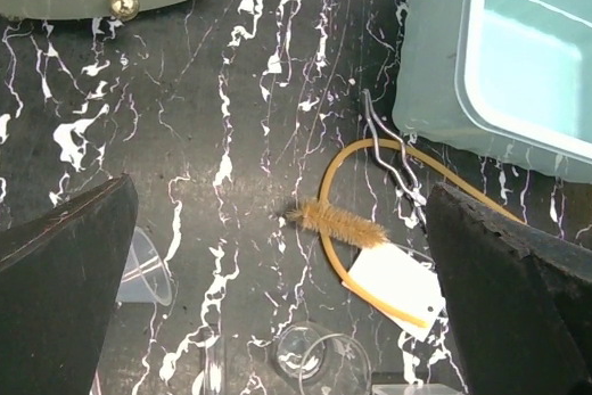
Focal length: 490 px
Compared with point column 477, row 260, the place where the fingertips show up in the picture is higher.
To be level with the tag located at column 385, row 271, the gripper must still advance 11.1 centimeters.
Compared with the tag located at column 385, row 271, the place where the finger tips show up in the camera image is higher.
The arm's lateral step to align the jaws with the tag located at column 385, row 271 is 9.5 centimeters right.
